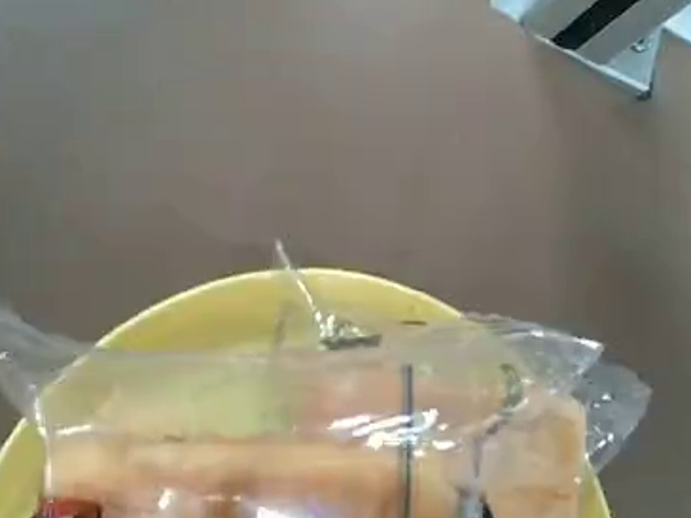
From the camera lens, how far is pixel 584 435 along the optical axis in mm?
172

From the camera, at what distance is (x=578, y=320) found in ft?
0.85

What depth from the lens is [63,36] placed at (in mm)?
225

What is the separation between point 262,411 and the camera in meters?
0.13

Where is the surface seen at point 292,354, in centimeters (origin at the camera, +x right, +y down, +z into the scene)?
(-1.1, 2.0, 15.0)

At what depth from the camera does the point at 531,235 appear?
0.860ft

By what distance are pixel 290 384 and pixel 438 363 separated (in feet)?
0.11

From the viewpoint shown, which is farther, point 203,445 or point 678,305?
point 678,305

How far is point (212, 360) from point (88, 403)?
0.03 m

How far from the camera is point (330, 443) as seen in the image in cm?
12.7

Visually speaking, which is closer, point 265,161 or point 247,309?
point 247,309

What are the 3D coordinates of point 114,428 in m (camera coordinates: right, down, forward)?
(-0.041, 0.030, 0.127)

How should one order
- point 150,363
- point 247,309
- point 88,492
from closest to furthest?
point 88,492
point 150,363
point 247,309

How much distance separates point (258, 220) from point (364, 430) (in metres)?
0.11

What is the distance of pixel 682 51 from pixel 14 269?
0.27 meters

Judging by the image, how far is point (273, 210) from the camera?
0.23 m

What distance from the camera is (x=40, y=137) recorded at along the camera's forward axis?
215mm

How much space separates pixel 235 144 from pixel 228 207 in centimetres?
2.1

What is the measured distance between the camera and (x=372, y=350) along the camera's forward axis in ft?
0.50

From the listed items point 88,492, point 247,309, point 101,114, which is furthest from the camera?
point 101,114

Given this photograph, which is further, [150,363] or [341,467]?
[150,363]

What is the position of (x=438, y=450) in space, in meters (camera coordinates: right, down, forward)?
(0.016, 0.034, 0.131)
